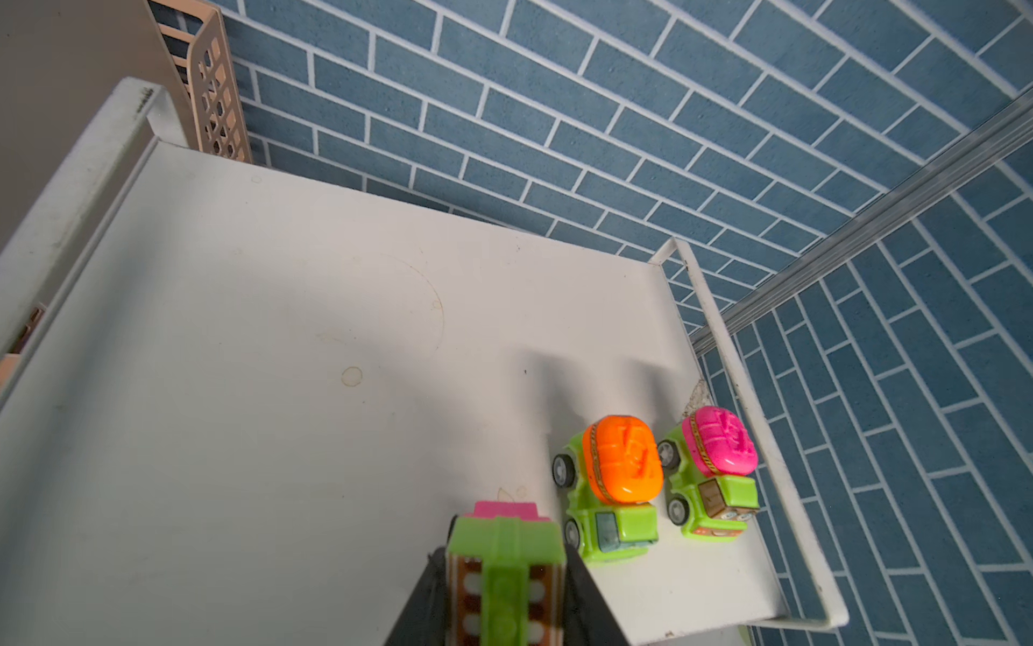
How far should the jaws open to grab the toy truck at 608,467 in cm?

3.7 cm

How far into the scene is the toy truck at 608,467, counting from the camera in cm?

12.9 cm

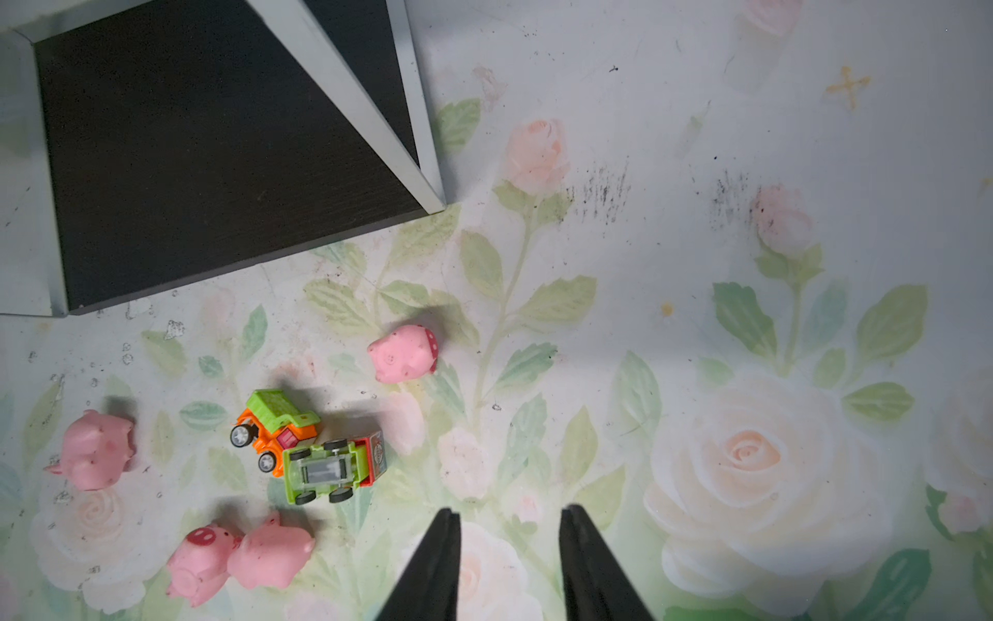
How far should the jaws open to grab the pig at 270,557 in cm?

3.8 cm

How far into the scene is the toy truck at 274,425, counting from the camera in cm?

21.8 cm

